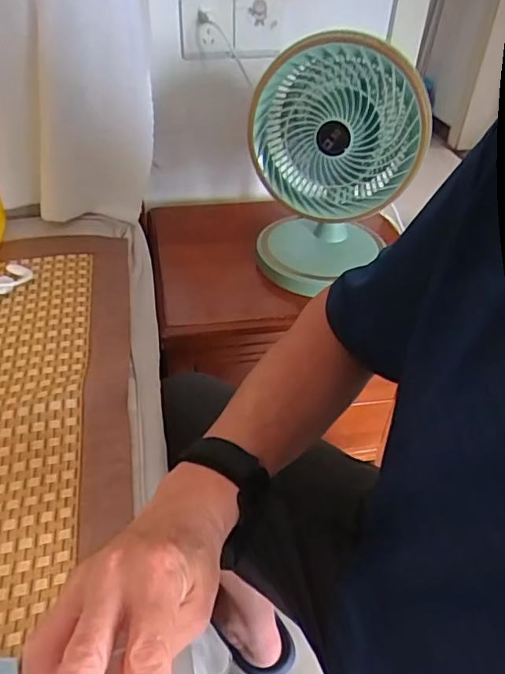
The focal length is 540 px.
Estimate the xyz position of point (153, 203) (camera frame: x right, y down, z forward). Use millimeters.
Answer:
(-187, -253, 1027)

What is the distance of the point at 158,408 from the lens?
0.559m

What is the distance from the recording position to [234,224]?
3.227 feet

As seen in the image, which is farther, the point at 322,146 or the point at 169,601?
the point at 322,146

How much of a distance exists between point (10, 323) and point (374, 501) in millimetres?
449

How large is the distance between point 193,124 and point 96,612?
0.824 metres

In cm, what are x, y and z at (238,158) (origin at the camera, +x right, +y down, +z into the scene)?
(-2.7, -34.5, 104.8)

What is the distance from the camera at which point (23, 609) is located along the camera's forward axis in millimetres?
393

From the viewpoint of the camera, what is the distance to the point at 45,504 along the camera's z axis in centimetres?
45.6

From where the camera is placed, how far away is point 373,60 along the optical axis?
618mm

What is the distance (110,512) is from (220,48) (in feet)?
2.539

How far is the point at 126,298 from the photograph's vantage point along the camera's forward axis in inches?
26.36

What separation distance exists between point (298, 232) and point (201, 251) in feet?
0.552

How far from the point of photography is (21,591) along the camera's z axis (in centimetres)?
40.3

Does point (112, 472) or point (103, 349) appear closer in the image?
point (112, 472)

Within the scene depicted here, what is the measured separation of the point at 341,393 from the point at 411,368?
10.7cm

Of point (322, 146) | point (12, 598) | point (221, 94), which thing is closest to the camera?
point (12, 598)

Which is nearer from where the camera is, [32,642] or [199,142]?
[32,642]

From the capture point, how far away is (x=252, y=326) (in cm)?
79.1

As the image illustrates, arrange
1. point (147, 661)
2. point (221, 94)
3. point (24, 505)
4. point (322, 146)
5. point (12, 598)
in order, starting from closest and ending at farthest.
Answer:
point (147, 661), point (12, 598), point (24, 505), point (322, 146), point (221, 94)

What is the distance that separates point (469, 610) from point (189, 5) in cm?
89.0

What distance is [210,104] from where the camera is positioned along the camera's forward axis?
36.00 inches

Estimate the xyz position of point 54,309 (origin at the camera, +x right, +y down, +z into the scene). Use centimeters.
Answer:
(-23.1, -3.3, 63.1)
